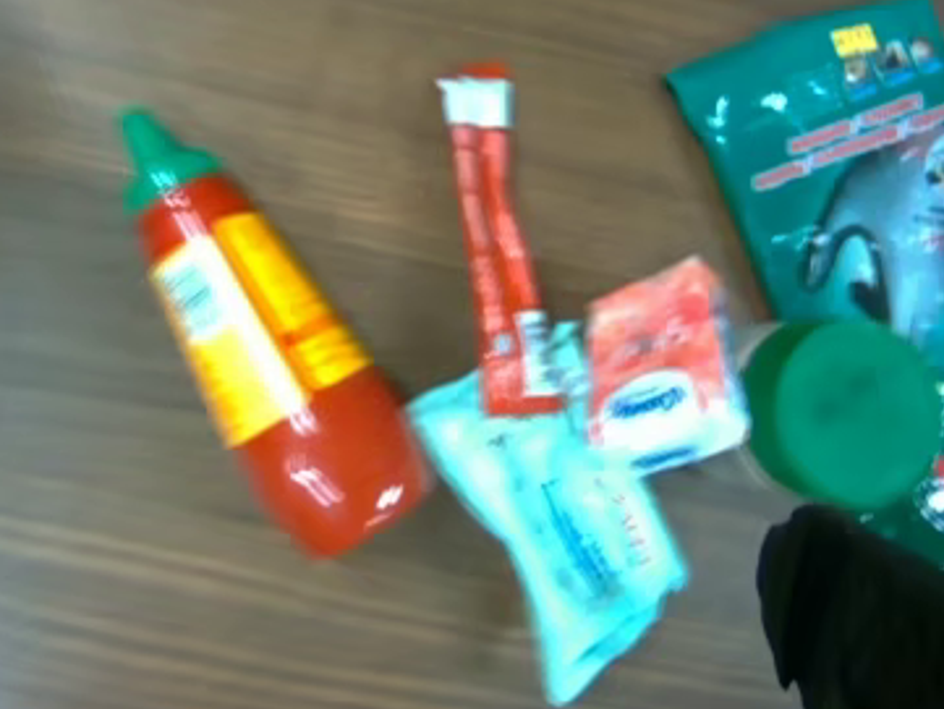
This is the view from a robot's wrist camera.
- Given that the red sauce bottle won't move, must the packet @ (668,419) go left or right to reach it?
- left
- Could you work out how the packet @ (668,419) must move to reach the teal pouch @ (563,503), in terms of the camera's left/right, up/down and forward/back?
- 3.0 cm to the left, 3.8 cm down and 3.0 cm forward
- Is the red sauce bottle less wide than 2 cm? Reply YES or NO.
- NO
